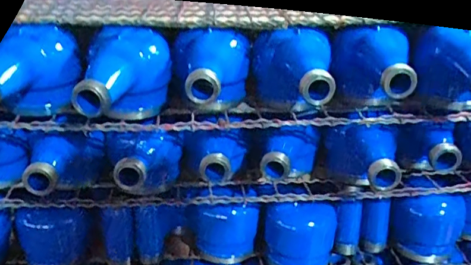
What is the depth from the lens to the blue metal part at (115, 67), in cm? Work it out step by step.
Edges: (73, 89), (168, 89)
Actual span parallel to the image plane ≈ 8.9 cm
Apparent span = 168 − 73 = 95 px
Focal length ≈ 460 px
Distance from the camera = focal length × actual span / apparent span = 460 × 8.9 / 95 = 43.1 cm
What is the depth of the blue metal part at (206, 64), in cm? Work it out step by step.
Edges: (211, 28), (211, 111)
Actual span parallel to the image plane ≈ 8.1 cm
Apparent span = 111 − 28 = 83 px
Distance from the camera = focal length × actual span / apparent span = 460 × 8.1 / 83 = 44.9 cm
